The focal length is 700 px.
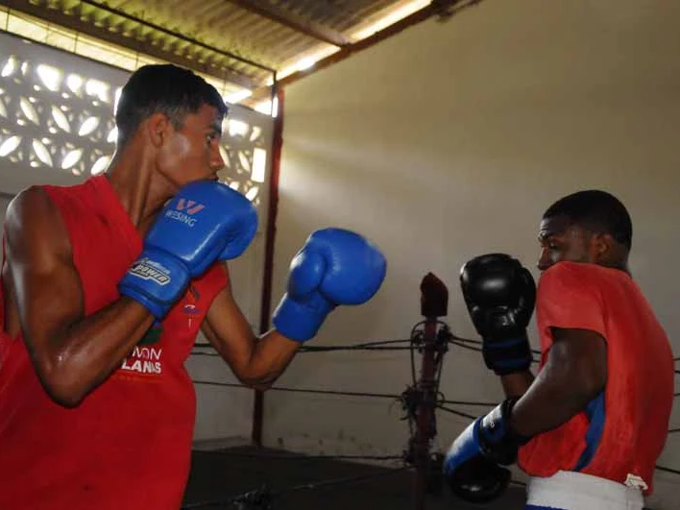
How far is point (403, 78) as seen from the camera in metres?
5.37

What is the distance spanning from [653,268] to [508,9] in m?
2.05

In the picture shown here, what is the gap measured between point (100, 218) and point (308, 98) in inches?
202

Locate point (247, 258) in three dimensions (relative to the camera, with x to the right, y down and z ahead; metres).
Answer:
(-0.80, 0.03, 6.03)

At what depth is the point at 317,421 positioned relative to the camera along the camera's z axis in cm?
557

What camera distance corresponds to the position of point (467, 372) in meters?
4.67

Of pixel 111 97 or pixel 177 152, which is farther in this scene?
pixel 111 97

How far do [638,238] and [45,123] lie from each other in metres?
3.92

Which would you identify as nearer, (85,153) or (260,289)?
(85,153)

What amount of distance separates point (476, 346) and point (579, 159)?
4.43ft

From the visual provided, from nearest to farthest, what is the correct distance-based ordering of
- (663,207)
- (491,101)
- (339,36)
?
(663,207)
(491,101)
(339,36)

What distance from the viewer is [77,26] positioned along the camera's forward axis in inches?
216

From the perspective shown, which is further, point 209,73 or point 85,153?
point 209,73

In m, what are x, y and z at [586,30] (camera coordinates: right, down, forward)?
(1.56, -1.42, 4.38)

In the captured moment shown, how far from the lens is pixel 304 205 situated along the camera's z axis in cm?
591

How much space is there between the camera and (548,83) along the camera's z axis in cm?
451

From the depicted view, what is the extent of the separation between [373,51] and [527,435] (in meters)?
4.78

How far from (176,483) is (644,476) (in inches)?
32.5

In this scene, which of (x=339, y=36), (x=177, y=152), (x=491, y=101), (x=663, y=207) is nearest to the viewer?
(x=177, y=152)

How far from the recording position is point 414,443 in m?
2.60

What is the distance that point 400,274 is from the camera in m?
5.14

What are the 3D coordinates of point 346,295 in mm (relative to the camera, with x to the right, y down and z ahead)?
(12, 78, 1341)

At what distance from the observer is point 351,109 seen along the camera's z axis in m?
5.71
